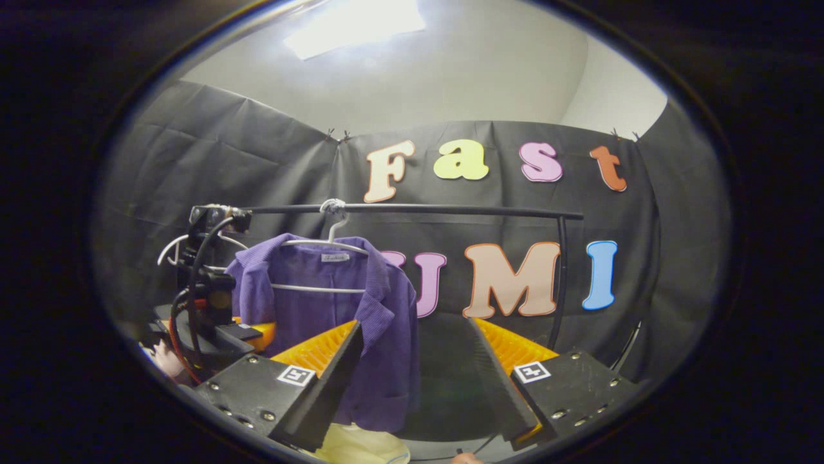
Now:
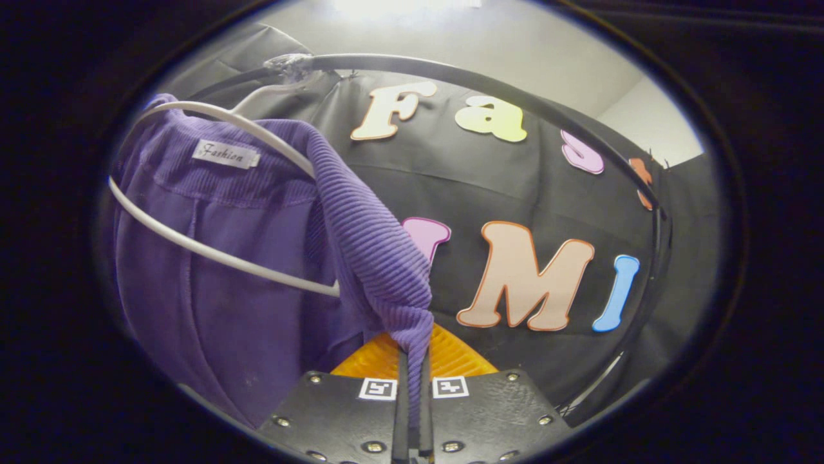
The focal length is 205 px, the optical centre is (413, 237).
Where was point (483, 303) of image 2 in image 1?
[478, 301]
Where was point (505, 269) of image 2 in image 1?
[487, 276]
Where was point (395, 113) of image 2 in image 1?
[390, 176]
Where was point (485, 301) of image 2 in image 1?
[479, 300]
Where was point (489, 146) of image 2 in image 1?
[462, 188]
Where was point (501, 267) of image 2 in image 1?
[484, 275]
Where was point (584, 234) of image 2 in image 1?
[550, 235]
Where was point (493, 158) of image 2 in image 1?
[466, 197]
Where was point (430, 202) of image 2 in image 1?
[429, 241]
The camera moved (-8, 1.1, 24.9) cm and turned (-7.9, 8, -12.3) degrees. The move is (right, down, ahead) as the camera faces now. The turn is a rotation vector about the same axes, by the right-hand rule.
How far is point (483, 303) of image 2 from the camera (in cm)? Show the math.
Match in image 1: (478, 301)
Lens distortion: too large to triangulate
Depth by eye ≈ 43.9 cm
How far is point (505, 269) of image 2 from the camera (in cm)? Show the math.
Match in image 1: (487, 276)
Lens distortion: too large to triangulate
Depth by eye ≈ 43.0 cm
